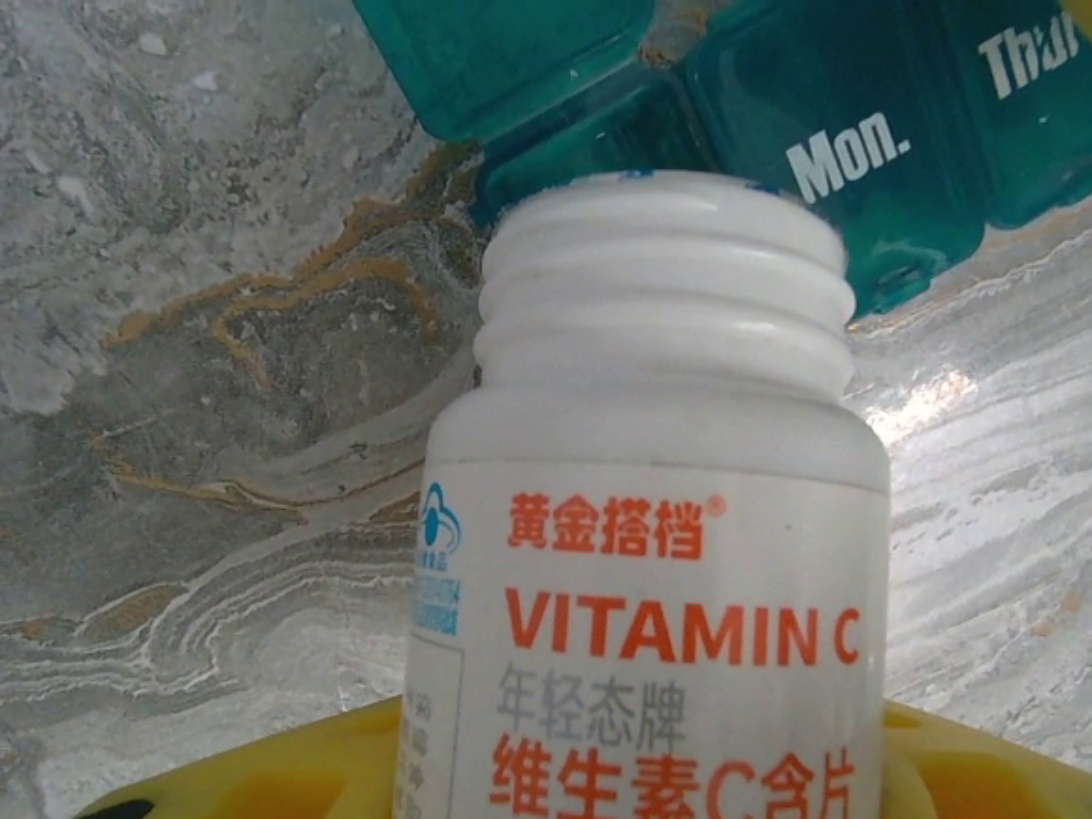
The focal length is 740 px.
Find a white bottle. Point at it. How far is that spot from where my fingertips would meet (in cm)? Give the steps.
Where the fingertips would meet: pixel (622, 730), depth ≈ 9.3 cm
White bottle: pixel (646, 654), depth ≈ 5.5 cm
Ahead = object depth − fingertip depth = 5.5 − 9.3 = -3.8 cm
Right of the fingertips ≈ 0.1 cm
Down from the fingertips ≈ -2.0 cm
Straight-line distance = √(ahead² + right² + down²) = √((-3.8)² + 0.1² + (-2.0)²) = 4.3 cm
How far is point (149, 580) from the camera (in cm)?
11.1
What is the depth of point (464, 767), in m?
0.058
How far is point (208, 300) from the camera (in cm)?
10.1
